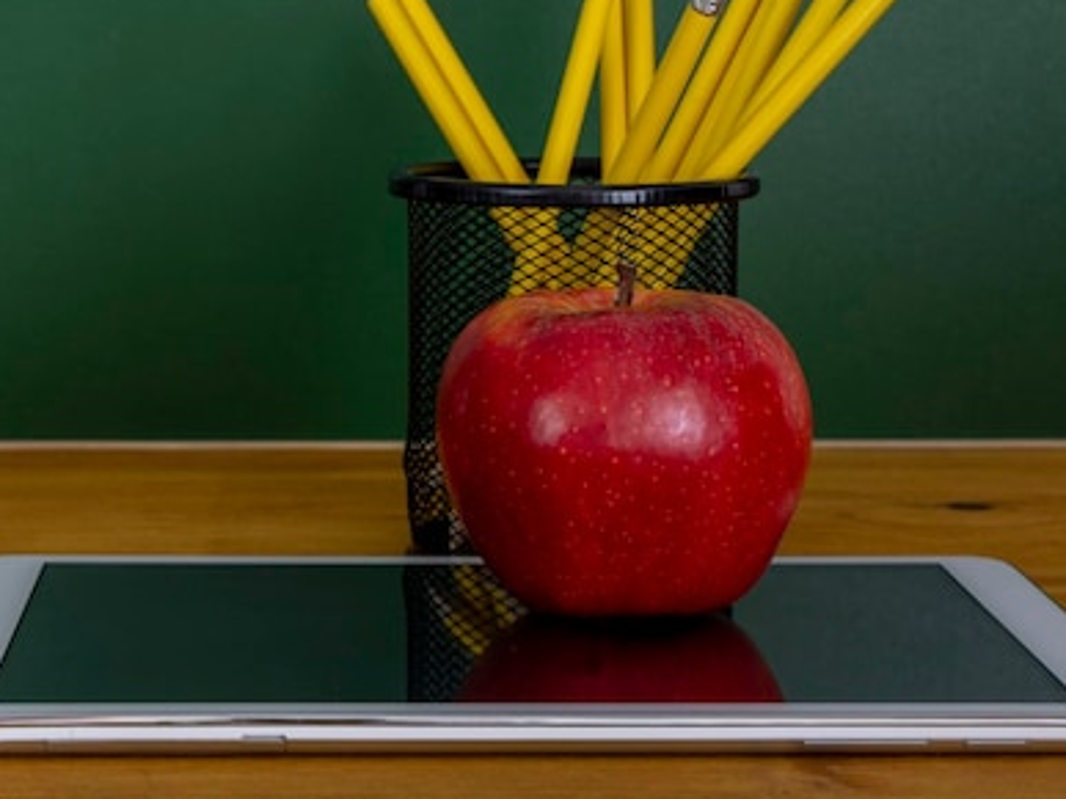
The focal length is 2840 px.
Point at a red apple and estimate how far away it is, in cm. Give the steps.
Pixel: (623, 447)
Edges: (436, 428), (805, 464)
Size in pixels = √((805 - 436)² + (464 - 428)²) = 371 px
Physical size ≈ 7.2 cm
Depth = focal length × physical size / size in pixels = 2840 × 7.2 / 371 = 55.1 cm
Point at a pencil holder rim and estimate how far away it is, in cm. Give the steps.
Pixel: (560, 194)
Edges: (389, 185), (756, 194)
Size in pixels = √((756 - 389)² + (194 - 185)²) = 367 px
Physical size ≈ 8.0 cm
Depth = focal length × physical size / size in pixels = 2840 × 8.0 / 367 = 61.9 cm
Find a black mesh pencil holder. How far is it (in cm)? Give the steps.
Pixel: (535, 257)
Edges: (409, 373), (750, 177)
Size in pixels = √((750 - 409)² + (373 - 177)²) = 393 px
Physical size ≈ 8.7 cm
Depth = focal length × physical size / size in pixels = 2840 × 8.7 / 393 = 62.9 cm
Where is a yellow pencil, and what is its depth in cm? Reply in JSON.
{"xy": [585, 42], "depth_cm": 63.7}
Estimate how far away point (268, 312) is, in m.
0.770
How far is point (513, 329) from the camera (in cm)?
56.4
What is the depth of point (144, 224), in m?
0.767
